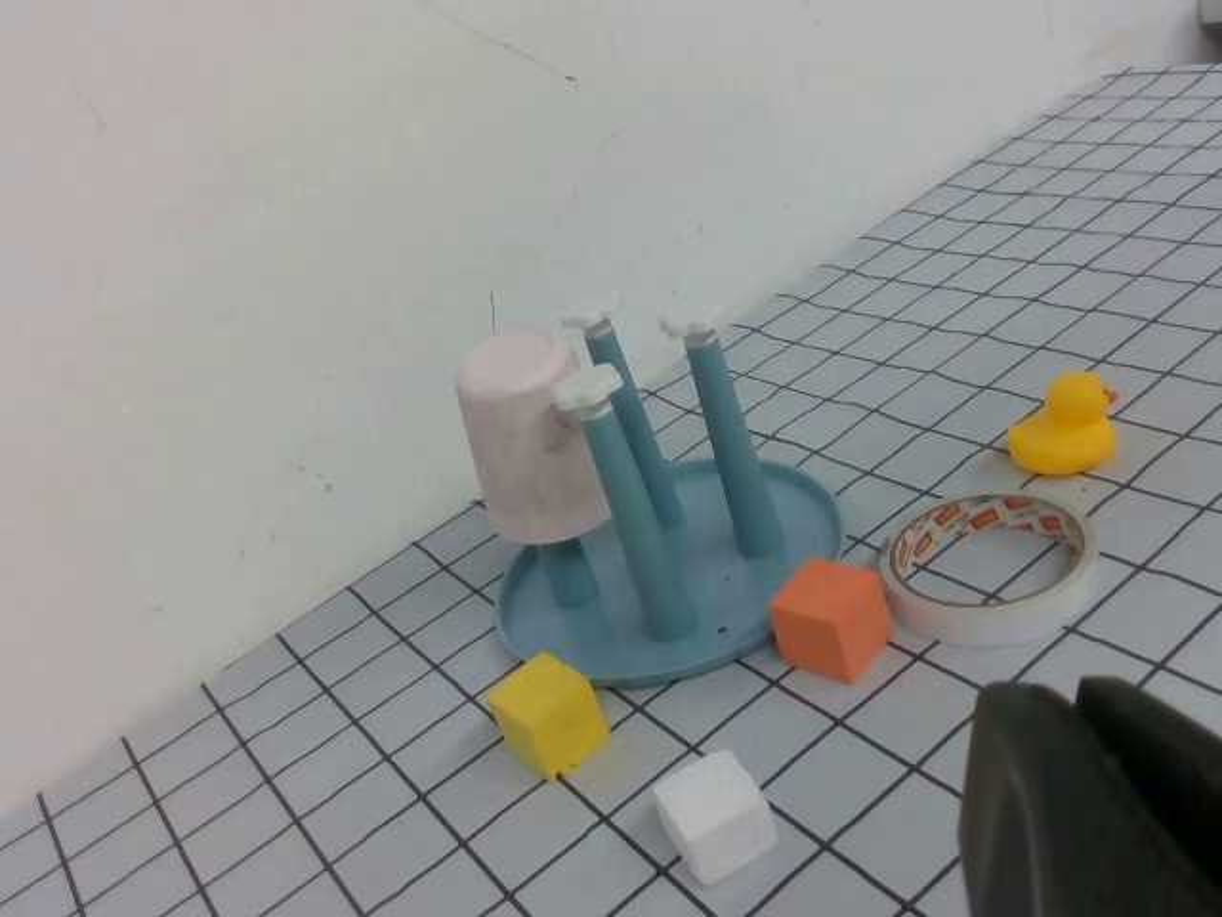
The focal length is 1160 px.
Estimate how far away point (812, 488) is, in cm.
63.7
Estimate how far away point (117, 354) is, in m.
0.62
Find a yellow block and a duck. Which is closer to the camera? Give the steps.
Yellow block: pixel (545, 707), depth ≈ 49.4 cm
Duck: pixel (1066, 438), depth ≈ 58.3 cm
Compare the depths: 49.4 < 58.3
Answer: yellow block
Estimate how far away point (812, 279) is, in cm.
92.0
